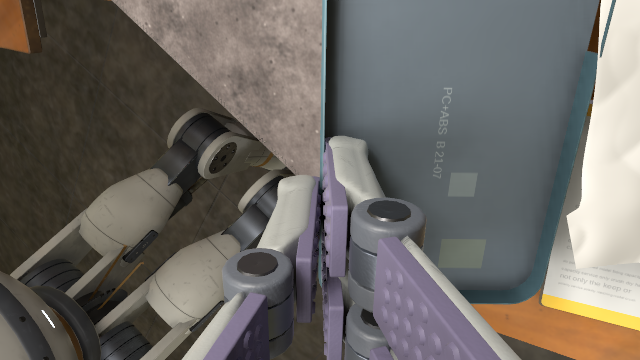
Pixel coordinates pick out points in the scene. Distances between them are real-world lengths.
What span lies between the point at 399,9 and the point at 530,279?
0.337 feet

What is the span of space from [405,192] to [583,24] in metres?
0.069

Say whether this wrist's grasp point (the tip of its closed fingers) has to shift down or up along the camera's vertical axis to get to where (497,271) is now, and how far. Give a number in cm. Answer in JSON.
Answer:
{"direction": "down", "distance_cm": 1.9}

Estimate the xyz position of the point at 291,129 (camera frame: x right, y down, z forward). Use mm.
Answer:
(-14, -25, 221)

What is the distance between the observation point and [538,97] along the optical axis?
0.432ft

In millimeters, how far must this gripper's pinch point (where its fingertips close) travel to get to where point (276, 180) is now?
595

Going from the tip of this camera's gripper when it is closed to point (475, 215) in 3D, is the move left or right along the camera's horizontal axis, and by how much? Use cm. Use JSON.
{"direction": "right", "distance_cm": 5.1}

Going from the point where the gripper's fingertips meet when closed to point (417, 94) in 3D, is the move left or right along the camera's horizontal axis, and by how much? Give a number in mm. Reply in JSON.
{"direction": "right", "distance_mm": 29}

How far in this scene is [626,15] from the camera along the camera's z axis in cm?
14.6

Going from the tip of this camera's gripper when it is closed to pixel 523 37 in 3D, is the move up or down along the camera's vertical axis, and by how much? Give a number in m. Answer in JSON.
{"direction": "up", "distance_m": 0.053}

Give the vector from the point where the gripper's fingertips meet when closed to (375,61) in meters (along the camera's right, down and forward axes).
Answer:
(0.016, -0.047, -0.002)

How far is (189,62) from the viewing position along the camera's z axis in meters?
0.238

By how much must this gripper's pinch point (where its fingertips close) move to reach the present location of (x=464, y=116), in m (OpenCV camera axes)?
(0.043, -0.032, 0.004)

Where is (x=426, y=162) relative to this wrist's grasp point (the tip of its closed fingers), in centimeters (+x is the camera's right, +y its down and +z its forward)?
(3.3, -1.9, 1.0)

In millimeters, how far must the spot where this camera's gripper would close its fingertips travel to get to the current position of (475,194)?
53

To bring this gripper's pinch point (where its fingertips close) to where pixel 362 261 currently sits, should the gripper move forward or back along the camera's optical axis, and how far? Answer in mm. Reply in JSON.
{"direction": "back", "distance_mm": 44}

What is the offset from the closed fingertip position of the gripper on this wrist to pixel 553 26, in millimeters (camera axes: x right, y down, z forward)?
(65, -56, -6)

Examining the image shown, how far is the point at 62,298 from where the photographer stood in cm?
60.1

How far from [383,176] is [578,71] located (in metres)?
0.064

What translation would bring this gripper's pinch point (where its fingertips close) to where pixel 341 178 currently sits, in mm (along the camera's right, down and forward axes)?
(5, -14, -26)
